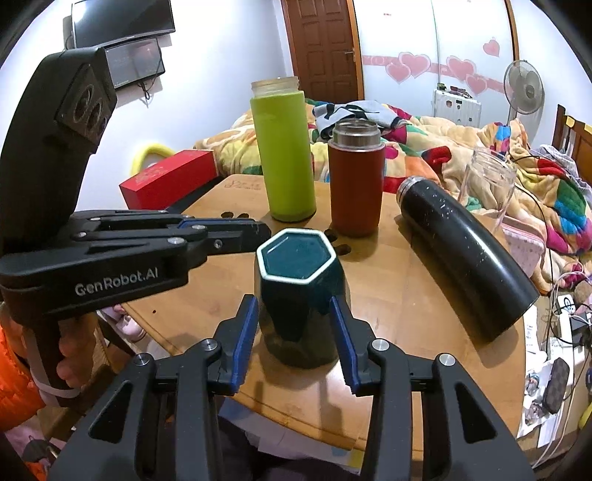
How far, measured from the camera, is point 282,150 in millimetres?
233

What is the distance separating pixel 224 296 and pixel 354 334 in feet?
0.54

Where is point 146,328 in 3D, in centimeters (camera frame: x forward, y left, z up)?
(19.8, 15.4, -8.9)

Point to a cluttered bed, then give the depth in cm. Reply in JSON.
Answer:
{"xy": [444, 148], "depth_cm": 48.0}

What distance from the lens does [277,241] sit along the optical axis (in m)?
0.13

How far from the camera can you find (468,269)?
0.15 metres

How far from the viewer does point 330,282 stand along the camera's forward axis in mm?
117

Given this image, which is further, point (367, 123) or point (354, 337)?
point (367, 123)

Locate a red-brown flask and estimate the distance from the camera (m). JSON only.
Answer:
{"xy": [355, 181], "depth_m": 0.211}

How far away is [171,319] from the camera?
0.20 m

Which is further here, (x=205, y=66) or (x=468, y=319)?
(x=205, y=66)

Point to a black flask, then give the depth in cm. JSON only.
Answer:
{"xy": [466, 255], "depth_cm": 15.8}

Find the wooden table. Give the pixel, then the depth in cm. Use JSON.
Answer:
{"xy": [407, 296], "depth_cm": 19.2}

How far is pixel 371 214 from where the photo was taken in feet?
0.78

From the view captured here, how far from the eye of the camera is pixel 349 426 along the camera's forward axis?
118mm

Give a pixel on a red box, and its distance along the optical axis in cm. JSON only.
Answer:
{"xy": [170, 181], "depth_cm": 52.6}

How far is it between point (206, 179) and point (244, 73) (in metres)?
1.73

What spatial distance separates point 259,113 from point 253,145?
1.361 ft

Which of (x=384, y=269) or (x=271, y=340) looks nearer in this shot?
(x=271, y=340)

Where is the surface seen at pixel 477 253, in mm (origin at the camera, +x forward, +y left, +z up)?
(148, -160, -7)

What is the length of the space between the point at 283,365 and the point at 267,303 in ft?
0.25

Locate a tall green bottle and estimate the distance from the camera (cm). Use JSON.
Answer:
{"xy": [283, 155], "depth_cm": 23.7}

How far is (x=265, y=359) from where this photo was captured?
0.17 metres
